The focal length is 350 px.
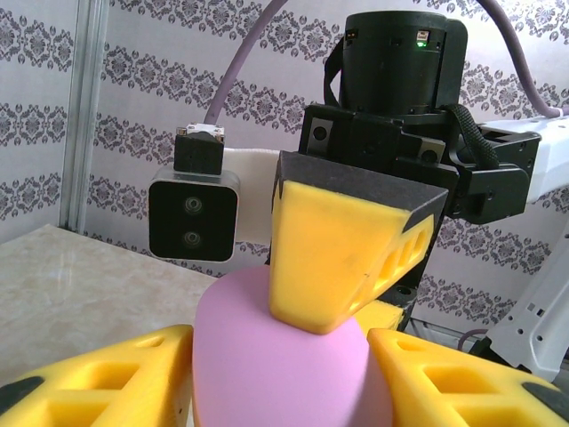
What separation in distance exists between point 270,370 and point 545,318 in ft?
1.382

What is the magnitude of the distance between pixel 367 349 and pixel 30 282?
0.607 m

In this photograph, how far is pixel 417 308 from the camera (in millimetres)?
741

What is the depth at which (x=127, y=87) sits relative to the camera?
2.281 ft

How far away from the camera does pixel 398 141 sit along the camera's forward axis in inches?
5.28

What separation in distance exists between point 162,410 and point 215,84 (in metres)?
0.680

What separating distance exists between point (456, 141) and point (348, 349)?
18.7cm

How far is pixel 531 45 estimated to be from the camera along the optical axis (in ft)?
1.989

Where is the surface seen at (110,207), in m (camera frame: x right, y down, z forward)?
(-0.370, -0.019, 0.768)

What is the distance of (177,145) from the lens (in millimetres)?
153

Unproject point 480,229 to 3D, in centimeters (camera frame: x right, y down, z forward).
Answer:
(39.6, 2.5, 68.2)

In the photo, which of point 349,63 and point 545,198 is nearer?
point 349,63

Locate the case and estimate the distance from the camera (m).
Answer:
(267, 378), 0.068 m

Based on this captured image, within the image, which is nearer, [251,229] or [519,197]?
[251,229]

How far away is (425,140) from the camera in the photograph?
0.444 ft

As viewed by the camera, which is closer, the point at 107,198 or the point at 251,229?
the point at 251,229

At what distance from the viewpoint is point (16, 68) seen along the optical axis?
55.3 centimetres

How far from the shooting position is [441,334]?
0.713m
